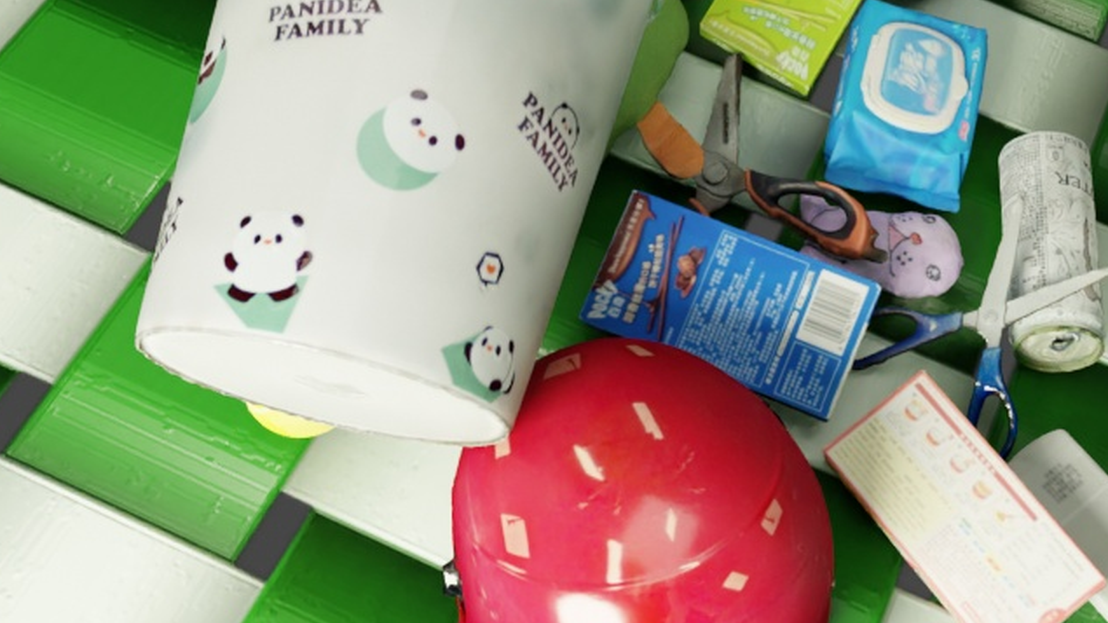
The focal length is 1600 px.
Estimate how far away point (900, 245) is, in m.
0.977
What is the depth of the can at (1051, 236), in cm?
100.0
